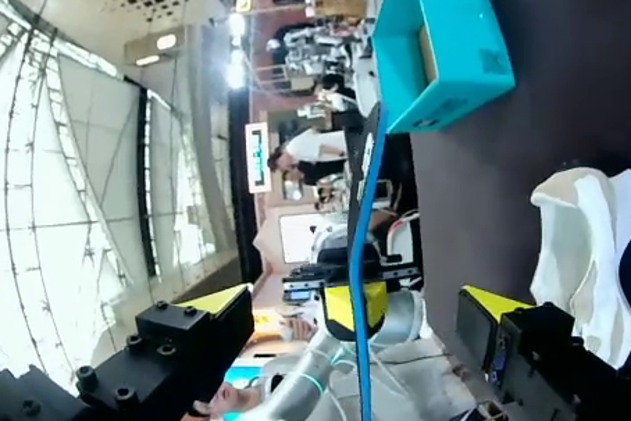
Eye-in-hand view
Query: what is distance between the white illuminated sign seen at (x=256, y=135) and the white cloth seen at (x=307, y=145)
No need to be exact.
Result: Approx. 4566 mm.
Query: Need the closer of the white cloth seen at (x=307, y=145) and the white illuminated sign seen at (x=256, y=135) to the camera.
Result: The white cloth.
